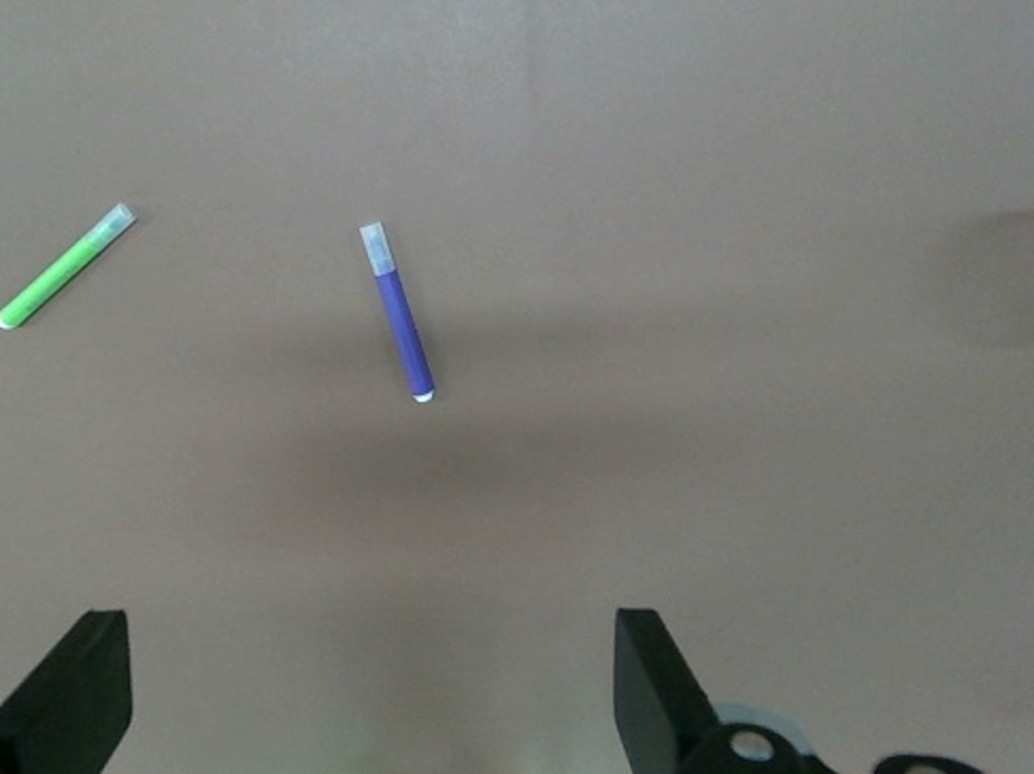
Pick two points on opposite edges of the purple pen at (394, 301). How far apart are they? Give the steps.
Physical size ≈ 13.2 cm
Opposite edges: (369, 224), (427, 400)
Apparent size = √((427 − 369)² + (400 − 224)²) = 185 px
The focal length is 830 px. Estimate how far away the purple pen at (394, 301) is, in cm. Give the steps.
Depth = focal length × physical size / apparent size = 830 × 13.2 / 185 = 59.2 cm
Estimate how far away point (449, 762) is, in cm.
67.0
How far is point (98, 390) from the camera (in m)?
0.621
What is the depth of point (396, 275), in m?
0.583
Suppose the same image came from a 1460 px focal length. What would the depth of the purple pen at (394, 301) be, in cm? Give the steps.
Depth = focal length × physical size / apparent size = 1460 × 13.2 / 185 = 104.2 cm
